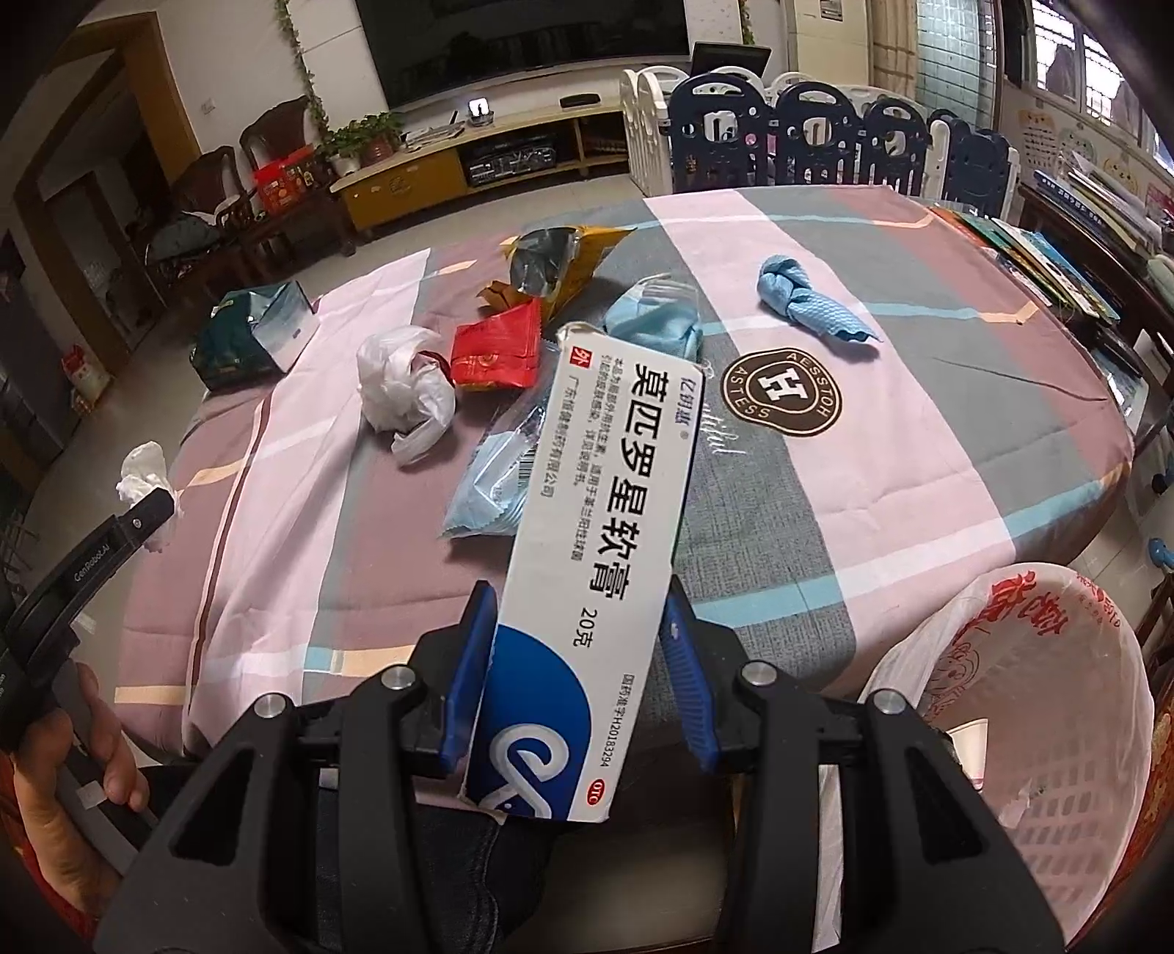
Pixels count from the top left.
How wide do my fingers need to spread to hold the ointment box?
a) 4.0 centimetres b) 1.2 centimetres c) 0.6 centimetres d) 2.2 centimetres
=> a)
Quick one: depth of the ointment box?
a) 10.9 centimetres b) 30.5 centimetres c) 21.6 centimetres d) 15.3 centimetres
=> a)
